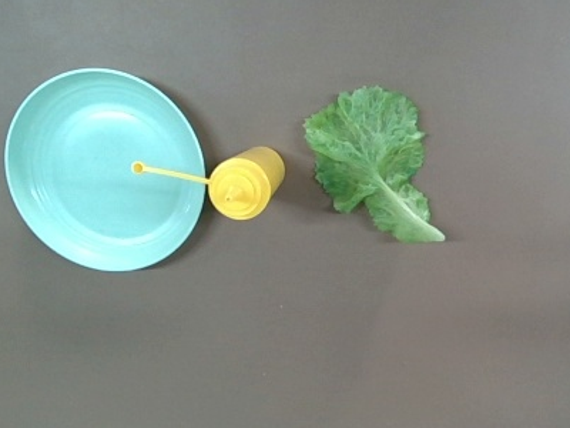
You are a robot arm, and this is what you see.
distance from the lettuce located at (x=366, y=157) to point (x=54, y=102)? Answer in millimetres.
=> approx. 309 millimetres
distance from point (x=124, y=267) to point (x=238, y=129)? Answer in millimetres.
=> approx. 185 millimetres
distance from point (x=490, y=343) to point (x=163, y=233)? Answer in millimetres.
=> approx. 368 millimetres
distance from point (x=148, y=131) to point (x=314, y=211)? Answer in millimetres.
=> approx. 183 millimetres
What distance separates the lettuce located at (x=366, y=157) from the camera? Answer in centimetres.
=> approx. 53.5 centimetres
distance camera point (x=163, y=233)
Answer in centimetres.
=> approx. 58.8 centimetres
